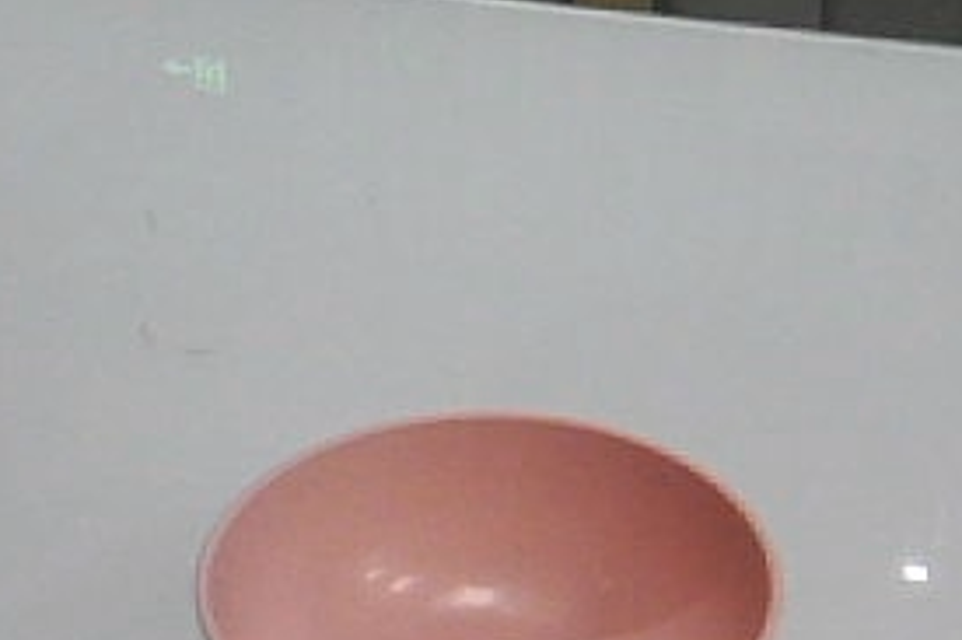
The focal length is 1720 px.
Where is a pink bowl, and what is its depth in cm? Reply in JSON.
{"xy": [463, 603], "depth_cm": 45.1}
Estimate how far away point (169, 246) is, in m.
0.66
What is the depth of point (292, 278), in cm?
64.4
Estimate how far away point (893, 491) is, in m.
0.54
